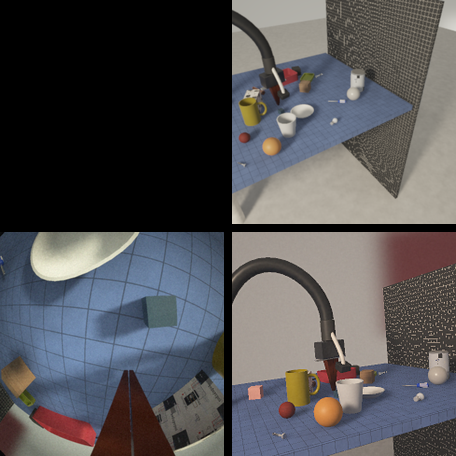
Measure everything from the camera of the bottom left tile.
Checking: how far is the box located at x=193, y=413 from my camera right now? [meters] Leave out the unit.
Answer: 0.064
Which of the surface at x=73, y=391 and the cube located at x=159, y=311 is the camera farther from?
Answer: surface at x=73, y=391
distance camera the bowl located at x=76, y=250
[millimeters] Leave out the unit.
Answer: 60
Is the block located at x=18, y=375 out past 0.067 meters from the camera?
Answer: Yes.
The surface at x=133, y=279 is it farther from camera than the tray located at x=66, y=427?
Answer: No.
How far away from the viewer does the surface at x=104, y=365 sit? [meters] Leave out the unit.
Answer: 0.104
